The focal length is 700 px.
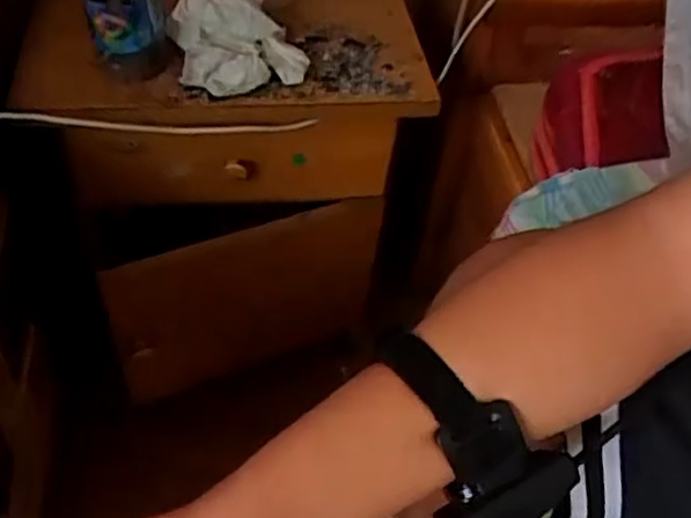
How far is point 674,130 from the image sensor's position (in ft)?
2.257

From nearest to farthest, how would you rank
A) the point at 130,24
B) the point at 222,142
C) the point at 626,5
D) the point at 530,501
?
the point at 530,501, the point at 130,24, the point at 222,142, the point at 626,5

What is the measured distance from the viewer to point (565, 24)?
774 mm

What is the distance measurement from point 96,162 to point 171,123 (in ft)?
0.307

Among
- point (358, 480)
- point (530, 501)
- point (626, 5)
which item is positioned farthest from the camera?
point (626, 5)

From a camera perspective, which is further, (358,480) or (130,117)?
(130,117)

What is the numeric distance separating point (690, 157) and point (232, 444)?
0.602m

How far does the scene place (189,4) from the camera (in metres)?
0.616

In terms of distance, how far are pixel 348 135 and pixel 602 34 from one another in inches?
12.41

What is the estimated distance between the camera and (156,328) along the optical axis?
71.6 centimetres

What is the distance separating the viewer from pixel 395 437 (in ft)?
0.993

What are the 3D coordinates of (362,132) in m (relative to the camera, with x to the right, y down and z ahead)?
(0.016, -0.126, 0.705)

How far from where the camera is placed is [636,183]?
66.4 centimetres

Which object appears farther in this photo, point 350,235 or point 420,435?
point 350,235

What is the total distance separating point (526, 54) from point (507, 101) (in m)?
0.067

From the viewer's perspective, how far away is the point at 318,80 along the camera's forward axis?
2.219 feet

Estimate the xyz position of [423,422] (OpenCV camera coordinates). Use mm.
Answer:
(34, 73, 306)

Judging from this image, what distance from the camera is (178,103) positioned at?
0.631m

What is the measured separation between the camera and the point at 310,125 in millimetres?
679

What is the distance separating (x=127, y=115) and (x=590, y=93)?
46.5 cm

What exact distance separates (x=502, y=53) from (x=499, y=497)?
0.571 meters

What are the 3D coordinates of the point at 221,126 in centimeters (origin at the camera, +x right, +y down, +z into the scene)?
(-11.6, -12.2, 64.7)

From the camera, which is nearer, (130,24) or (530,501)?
(530,501)
